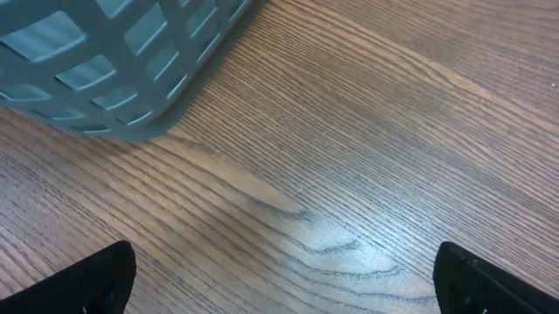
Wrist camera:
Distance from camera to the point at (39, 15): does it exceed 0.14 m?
no
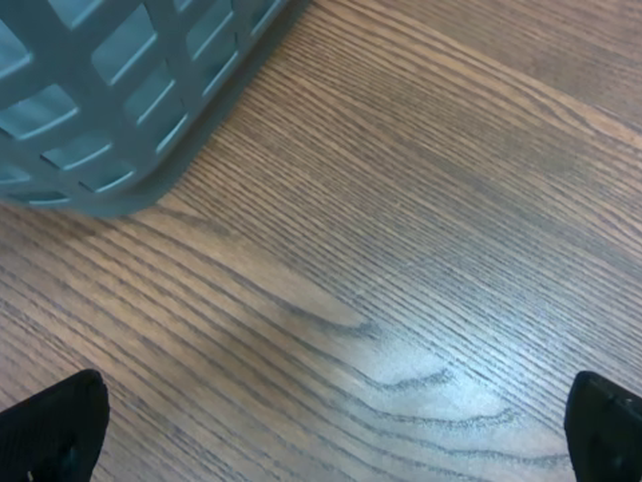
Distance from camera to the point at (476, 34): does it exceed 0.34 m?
no
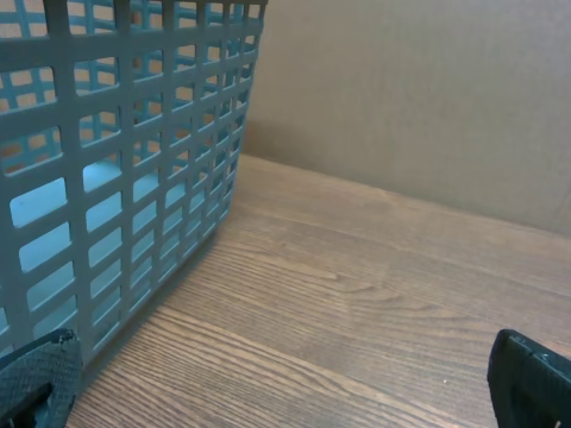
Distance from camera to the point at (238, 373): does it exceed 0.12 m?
yes
